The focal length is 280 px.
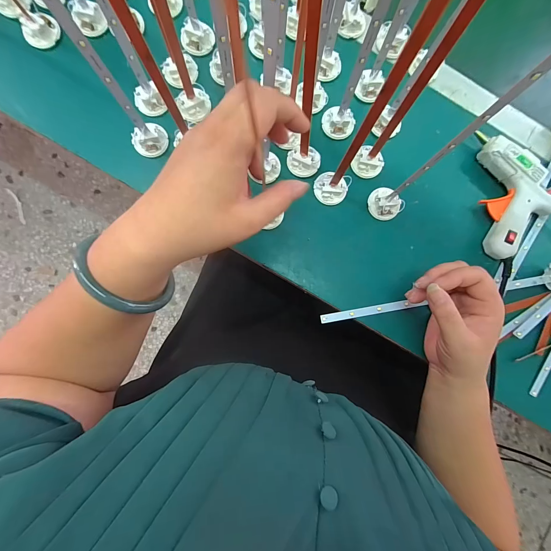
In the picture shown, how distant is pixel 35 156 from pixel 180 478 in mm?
1305

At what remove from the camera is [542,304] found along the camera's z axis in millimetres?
329

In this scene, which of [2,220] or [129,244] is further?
[2,220]

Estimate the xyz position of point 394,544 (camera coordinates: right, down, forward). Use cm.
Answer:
(7.0, 15.9, 15.5)

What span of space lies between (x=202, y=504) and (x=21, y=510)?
0.07m

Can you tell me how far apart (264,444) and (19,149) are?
1363 mm

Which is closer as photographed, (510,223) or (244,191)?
(244,191)

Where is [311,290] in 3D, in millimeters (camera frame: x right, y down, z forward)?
(44, 19, 333)

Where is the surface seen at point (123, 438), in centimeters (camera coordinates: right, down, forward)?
(-8.1, 8.8, 14.8)

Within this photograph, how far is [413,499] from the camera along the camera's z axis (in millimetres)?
179

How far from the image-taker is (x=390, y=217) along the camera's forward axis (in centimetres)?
34.0

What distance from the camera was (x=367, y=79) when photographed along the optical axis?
338 millimetres

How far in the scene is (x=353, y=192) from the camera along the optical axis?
1.128 feet

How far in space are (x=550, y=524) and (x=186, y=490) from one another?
5.196 feet

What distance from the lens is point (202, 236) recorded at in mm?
182

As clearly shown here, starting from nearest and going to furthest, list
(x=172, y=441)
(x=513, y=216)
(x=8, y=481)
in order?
(x=8, y=481), (x=172, y=441), (x=513, y=216)

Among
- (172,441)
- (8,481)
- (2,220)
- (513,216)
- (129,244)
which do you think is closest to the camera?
(8,481)

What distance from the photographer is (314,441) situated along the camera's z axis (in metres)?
0.19

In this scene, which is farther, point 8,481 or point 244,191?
point 244,191

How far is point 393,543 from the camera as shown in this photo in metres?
0.15

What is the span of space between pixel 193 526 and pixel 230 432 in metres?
0.05

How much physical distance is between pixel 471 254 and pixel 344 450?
28.3 centimetres

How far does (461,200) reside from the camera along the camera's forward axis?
346mm
